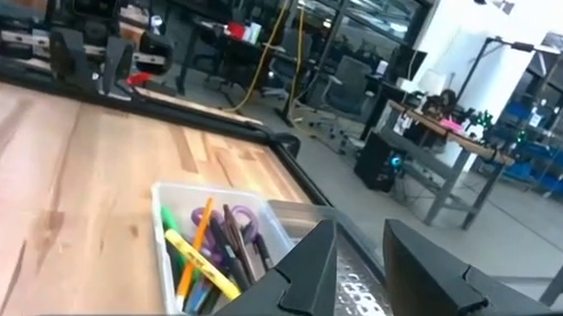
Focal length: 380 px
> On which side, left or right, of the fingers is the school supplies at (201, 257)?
Left, I think.
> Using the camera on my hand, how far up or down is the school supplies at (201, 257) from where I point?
Looks like 12.8 cm down.
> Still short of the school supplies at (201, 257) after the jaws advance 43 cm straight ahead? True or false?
False.
